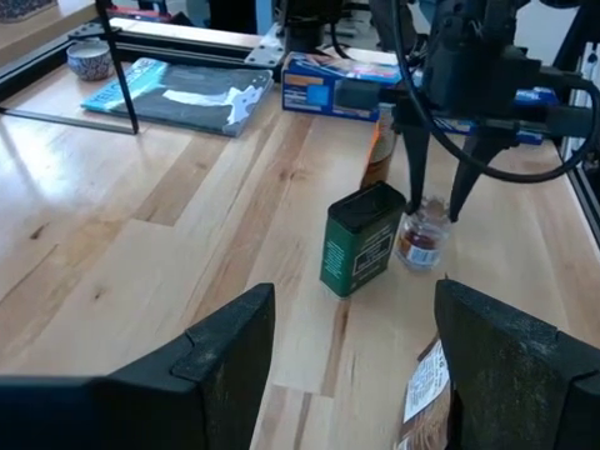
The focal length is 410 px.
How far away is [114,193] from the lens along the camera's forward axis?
419mm

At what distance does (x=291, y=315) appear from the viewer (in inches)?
12.58

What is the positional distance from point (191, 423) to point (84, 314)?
30.3 cm

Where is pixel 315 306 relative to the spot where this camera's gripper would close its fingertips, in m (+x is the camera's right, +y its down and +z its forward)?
(-0.001, 0.046, 0.217)

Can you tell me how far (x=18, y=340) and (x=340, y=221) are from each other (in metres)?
0.248

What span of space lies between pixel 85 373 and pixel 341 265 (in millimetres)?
195

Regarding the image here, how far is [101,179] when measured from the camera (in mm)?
434

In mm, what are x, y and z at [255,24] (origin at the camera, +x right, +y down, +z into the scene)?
(-248, -1126, 2281)

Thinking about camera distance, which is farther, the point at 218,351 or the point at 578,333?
the point at 578,333

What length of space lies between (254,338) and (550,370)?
0.053 meters

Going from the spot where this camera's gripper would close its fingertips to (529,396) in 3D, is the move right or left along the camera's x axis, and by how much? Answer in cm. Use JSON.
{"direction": "right", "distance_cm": 2.4}

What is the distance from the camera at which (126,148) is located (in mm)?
478

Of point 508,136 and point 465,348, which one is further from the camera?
point 508,136

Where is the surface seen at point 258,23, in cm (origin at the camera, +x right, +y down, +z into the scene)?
(-22.9, -110.9, 223.4)

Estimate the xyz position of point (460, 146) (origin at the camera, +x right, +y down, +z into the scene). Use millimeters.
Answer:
(204, -99, 506)

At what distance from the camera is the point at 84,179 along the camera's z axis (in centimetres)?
43.3

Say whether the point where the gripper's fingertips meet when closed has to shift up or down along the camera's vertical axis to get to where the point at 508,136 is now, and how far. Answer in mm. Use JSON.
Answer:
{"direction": "up", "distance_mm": 82}

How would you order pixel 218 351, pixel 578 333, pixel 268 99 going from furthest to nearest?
pixel 268 99, pixel 578 333, pixel 218 351

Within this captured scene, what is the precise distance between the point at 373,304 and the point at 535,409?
269 millimetres

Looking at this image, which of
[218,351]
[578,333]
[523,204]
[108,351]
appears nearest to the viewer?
[218,351]

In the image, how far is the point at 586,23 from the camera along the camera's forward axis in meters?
0.477

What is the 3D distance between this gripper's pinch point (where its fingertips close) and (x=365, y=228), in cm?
17.8

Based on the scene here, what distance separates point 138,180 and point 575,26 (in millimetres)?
553

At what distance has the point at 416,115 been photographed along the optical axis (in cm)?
29.1

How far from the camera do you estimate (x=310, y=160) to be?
473 millimetres

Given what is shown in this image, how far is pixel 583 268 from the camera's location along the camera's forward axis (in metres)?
0.365

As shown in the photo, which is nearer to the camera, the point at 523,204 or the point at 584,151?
the point at 584,151
